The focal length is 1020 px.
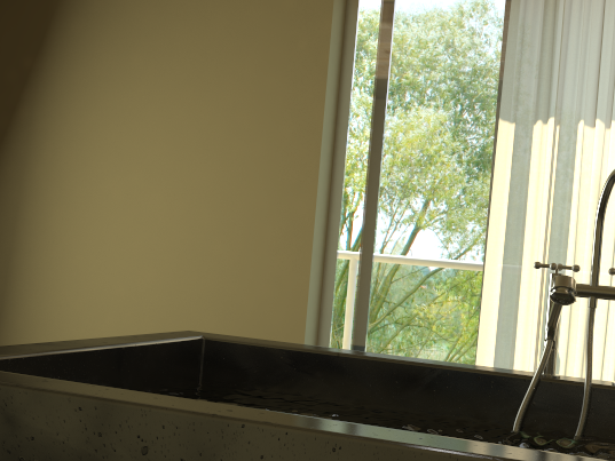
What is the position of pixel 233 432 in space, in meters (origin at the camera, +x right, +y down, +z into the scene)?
(-0.10, 0.27, 1.35)

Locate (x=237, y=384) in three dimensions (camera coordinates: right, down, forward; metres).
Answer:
(-0.17, 0.37, 2.43)

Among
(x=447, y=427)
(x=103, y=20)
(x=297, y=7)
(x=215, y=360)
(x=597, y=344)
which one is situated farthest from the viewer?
(x=103, y=20)

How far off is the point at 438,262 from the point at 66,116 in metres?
2.10

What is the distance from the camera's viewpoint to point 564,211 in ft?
14.1

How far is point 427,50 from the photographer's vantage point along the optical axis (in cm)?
479

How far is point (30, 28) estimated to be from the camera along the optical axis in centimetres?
547

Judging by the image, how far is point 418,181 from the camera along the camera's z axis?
477cm

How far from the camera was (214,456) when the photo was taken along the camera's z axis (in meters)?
1.36

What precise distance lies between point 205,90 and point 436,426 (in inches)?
128

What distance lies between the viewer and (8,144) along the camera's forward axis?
18.0ft

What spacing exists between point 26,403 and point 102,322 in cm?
378

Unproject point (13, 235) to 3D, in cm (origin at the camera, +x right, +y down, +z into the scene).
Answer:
(-155, 2, 545)

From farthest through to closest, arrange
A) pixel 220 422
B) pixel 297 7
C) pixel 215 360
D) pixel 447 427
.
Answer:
pixel 297 7, pixel 215 360, pixel 447 427, pixel 220 422

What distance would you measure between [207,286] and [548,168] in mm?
1740

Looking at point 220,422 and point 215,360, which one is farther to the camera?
point 215,360

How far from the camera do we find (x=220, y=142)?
5.00m

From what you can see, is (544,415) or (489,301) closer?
(544,415)

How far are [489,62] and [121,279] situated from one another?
211cm

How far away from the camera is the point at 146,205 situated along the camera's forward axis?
16.9 feet

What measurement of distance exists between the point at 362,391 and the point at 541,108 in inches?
94.7

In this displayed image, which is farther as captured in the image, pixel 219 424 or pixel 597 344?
pixel 597 344

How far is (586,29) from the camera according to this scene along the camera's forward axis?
429 cm
